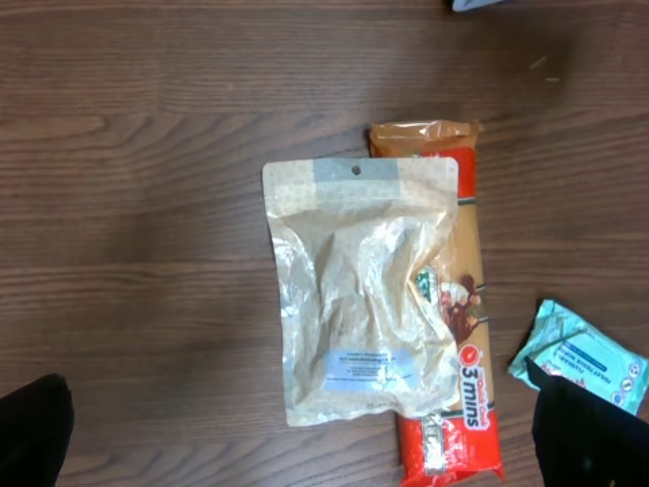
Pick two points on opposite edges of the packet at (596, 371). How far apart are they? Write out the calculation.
Physical size: about 12.3 cm
Edge pixels: (530, 338), (643, 395)
Apparent size = sqrt((643 - 530)^2 + (395 - 338)^2) = 127 px
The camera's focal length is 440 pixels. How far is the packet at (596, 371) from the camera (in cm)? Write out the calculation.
Depth = focal length * physical size / apparent size = 440 * 12.3 / 127 = 42.6 cm
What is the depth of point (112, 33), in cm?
36.1
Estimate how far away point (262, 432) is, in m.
0.389
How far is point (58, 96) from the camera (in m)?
0.358
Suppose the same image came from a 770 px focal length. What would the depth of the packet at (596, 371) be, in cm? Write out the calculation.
Depth = focal length * physical size / apparent size = 770 * 12.3 / 127 = 74.6 cm
